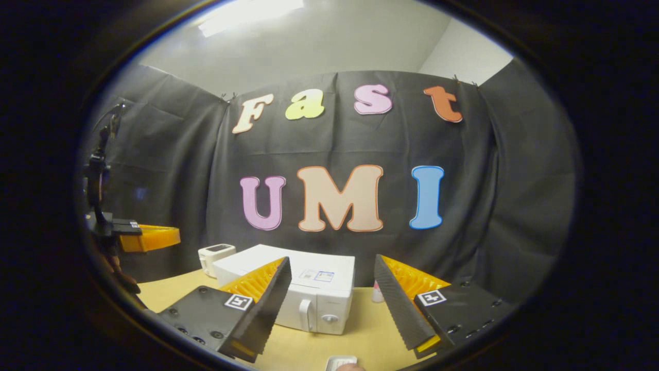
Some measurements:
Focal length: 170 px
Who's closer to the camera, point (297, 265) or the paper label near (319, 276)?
the paper label near (319, 276)
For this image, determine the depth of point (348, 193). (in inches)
26.4 in
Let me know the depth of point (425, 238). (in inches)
23.5 in
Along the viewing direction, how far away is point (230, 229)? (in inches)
30.8 in
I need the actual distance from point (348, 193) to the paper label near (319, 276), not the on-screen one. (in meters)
0.386 m
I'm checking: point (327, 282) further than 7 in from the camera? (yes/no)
yes
